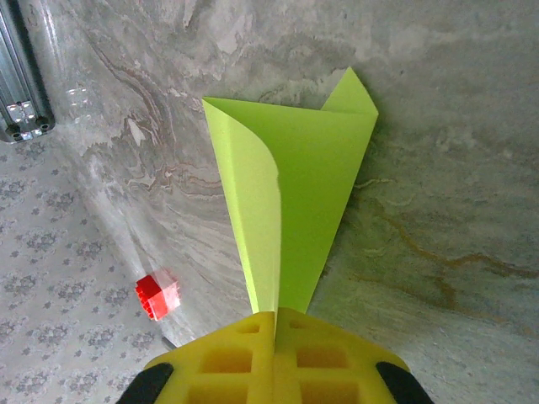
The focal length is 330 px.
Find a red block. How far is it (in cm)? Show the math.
Pixel: (157, 292)
Edge pixels: (147, 275), (171, 310)
Size in pixels = sqrt((171 - 147)^2 + (310 - 275)^2) = 42 px
Actual size ≈ 5.8 cm
Depth = focal length * actual size / size in pixels = 330 * 5.8 / 42 = 45.6 cm
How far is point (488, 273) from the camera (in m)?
0.073
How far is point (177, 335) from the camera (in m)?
0.512
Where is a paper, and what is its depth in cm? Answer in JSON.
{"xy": [289, 162], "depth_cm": 8.8}
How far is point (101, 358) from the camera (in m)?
0.673
